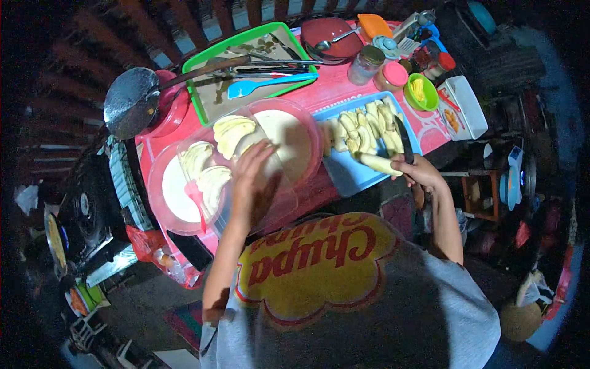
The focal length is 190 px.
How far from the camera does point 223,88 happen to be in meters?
0.471

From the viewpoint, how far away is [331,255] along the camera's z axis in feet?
0.670

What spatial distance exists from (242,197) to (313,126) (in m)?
0.261

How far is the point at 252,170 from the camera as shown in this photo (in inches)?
11.05

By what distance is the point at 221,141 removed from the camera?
0.386 meters

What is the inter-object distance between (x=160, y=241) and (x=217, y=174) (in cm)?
39.4

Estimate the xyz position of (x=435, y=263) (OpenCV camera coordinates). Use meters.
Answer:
(0.153, 0.082, 0.166)

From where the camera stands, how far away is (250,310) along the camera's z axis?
17.0 cm

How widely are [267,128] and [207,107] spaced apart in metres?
0.212

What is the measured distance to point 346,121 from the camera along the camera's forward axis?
476 millimetres

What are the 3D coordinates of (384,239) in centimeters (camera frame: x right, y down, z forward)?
(9.6, 5.6, 20.2)

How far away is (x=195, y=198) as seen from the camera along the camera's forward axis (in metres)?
0.423

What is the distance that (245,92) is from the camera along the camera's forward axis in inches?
18.75

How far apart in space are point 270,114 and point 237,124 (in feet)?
0.397

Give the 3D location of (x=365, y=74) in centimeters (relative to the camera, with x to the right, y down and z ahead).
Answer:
(18.3, -33.9, 44.6)

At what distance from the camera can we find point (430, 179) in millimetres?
313
